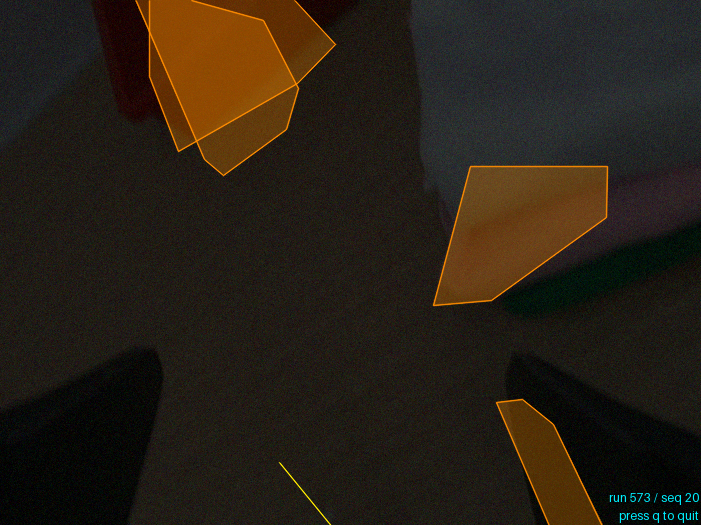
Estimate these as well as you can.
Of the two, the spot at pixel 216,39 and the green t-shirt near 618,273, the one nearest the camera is the green t-shirt near 618,273.
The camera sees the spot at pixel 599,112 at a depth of 25.1 cm.
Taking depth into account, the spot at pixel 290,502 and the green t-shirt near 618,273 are 25.0 cm apart.
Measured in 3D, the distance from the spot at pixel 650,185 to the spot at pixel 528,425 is 16.8 cm.
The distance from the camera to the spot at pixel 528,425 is 13.2 cm.
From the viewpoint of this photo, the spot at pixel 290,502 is 39.6 cm away.
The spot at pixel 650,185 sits 25.8 cm from the camera.
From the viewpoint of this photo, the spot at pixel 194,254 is 52.3 cm away.
